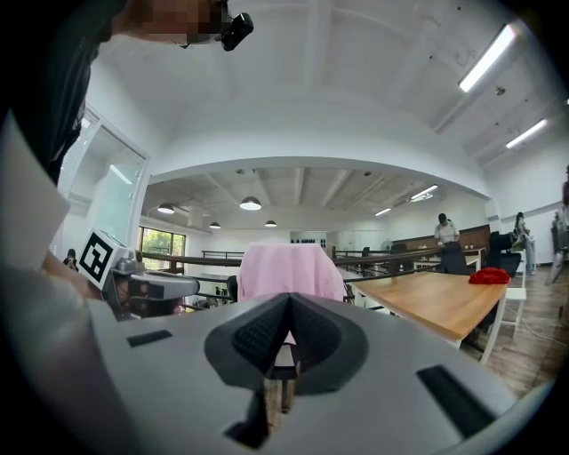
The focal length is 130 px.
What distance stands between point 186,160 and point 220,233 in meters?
6.800

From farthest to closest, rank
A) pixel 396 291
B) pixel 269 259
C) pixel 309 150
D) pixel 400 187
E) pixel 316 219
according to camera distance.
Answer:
pixel 316 219 → pixel 400 187 → pixel 309 150 → pixel 396 291 → pixel 269 259

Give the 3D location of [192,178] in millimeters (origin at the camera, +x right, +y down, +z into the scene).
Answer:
(-3660, -1852, 4356)

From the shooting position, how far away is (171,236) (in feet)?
20.235

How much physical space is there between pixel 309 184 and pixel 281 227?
117.34 inches

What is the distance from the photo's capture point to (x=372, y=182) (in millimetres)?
4826

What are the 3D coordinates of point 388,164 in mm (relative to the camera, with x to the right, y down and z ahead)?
(1447, -882, 1555)

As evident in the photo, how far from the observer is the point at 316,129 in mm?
1673

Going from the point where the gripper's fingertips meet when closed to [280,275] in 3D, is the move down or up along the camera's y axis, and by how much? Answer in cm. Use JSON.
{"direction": "down", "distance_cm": 12.4}

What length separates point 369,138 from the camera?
163.8 cm

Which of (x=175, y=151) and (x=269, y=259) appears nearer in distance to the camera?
(x=269, y=259)

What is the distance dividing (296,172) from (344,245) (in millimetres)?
4978

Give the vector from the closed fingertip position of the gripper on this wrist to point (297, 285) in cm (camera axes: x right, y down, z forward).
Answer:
(4.0, 15.4, 33.8)

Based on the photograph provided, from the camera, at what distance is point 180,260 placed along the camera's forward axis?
1393 millimetres

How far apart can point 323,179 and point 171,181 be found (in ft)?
20.340

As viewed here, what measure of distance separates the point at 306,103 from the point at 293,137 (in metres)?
0.916

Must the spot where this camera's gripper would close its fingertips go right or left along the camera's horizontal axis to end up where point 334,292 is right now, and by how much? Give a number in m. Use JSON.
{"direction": "right", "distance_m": 0.179}

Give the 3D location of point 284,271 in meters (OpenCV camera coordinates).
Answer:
(-0.014, 0.162, 0.465)

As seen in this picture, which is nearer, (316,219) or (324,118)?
(324,118)

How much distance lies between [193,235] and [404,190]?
11.798m

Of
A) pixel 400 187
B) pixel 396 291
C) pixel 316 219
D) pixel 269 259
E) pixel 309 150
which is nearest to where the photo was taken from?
pixel 269 259

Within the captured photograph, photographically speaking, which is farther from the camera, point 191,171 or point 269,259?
point 191,171

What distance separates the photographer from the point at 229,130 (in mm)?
1723

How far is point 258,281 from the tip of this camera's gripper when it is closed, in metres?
0.401

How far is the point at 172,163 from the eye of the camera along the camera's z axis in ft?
5.427

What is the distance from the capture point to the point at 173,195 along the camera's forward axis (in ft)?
15.956

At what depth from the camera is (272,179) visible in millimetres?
5242
